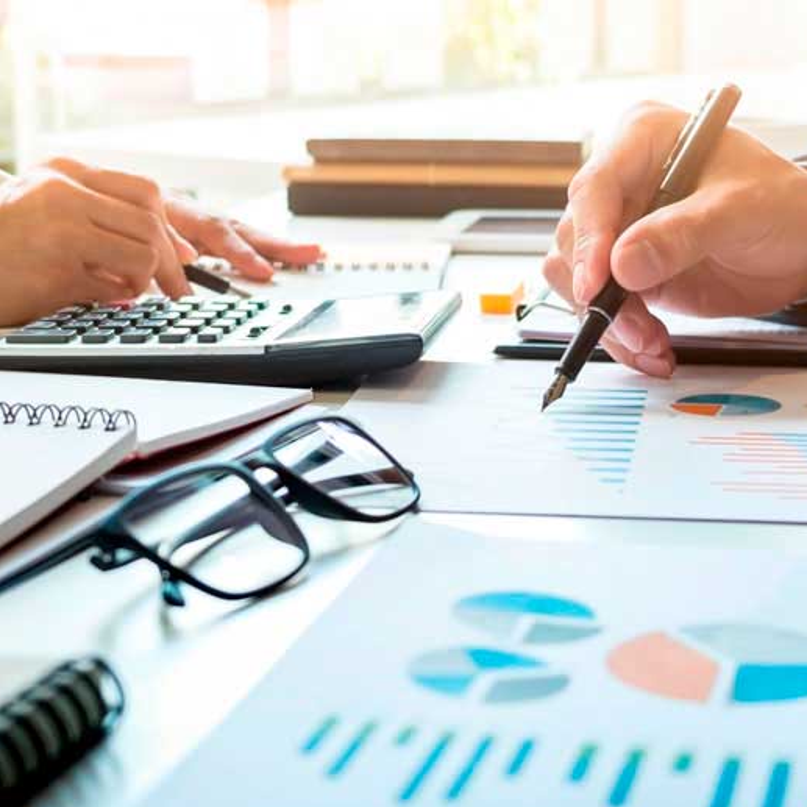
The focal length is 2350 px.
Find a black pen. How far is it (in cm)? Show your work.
Pixel: (665, 194)
Opposite edges: (547, 406), (731, 85)
Apparent size = √((731 - 547)² + (406 - 85)²) = 370 px
True size ≈ 14.4 cm
Depth = focal length · true size / apparent size = 2350 · 14.4 / 370 = 91.5 cm
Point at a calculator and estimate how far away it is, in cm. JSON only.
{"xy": [231, 337], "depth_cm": 87.4}
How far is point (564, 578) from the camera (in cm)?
68.4
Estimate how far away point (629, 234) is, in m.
0.88
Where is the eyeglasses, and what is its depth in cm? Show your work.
Pixel: (255, 511)
Opposite edges: (95, 564), (398, 464)
Apparent size = √((398 - 95)² + (564 - 464)²) = 319 px
True size ≈ 9.7 cm
Depth = focal length · true size / apparent size = 2350 · 9.7 / 319 = 71.5 cm
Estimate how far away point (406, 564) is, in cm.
69.5
